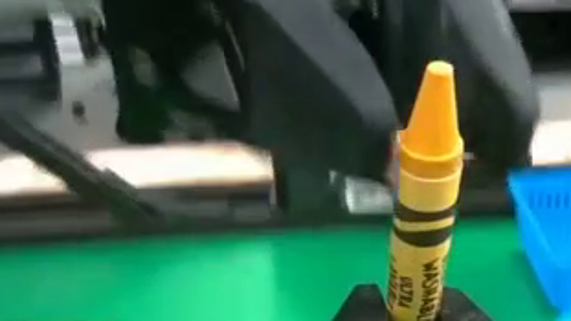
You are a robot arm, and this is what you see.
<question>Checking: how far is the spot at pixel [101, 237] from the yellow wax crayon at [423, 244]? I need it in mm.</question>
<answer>492 mm</answer>
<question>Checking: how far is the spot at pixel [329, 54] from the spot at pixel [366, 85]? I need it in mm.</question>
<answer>8 mm</answer>
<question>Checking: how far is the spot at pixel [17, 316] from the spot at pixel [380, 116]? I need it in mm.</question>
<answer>446 mm</answer>
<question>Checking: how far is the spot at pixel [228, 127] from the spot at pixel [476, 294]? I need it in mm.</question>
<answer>335 mm</answer>
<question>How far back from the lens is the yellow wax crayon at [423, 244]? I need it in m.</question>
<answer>0.08 m</answer>
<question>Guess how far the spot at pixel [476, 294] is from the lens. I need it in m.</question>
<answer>0.41 m</answer>
